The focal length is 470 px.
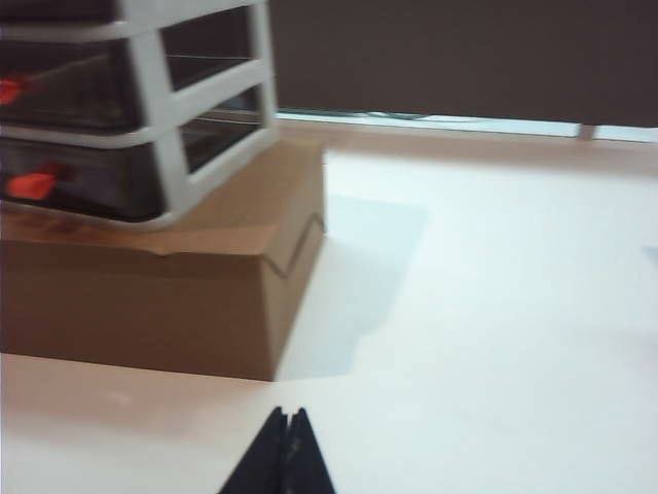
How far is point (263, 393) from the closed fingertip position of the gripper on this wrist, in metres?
0.190

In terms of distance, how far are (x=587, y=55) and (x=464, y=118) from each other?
0.160 m

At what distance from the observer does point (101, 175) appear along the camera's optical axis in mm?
230

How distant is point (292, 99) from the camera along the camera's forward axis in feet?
2.253

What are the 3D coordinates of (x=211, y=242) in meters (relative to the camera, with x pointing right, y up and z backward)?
(-0.066, 0.002, -0.251)

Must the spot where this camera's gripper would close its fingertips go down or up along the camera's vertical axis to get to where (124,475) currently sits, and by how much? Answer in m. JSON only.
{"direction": "down", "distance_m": 0.077}

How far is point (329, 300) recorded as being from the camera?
13.80 inches

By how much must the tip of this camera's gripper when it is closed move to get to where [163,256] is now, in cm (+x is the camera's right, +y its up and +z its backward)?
(-8.2, 3.1, -15.2)

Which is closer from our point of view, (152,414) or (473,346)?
(152,414)

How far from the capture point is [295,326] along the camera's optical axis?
0.325 metres

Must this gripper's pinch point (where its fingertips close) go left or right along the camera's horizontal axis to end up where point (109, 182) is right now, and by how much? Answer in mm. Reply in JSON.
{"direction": "left", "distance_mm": 102}

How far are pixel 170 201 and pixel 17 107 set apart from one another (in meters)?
0.079

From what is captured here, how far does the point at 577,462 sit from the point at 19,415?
0.303 meters

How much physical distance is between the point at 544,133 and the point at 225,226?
53.2cm

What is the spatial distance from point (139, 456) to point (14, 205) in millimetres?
158

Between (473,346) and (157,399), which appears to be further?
(473,346)

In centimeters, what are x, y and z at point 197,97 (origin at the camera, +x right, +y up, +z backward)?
(-7.5, 8.1, -25.6)

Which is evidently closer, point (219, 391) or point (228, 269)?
point (228, 269)

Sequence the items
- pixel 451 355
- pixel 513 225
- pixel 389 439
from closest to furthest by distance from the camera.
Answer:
1. pixel 389 439
2. pixel 451 355
3. pixel 513 225

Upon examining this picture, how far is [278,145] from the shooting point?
36.5cm

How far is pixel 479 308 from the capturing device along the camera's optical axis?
1.115 ft

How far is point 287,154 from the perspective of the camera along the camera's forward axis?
352 mm

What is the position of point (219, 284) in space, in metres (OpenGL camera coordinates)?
(-0.062, -0.021, -0.252)

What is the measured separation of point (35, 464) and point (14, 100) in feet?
0.593

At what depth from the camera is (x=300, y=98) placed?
68.2 cm

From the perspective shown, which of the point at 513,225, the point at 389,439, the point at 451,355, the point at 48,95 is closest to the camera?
the point at 48,95

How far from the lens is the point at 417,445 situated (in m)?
0.247
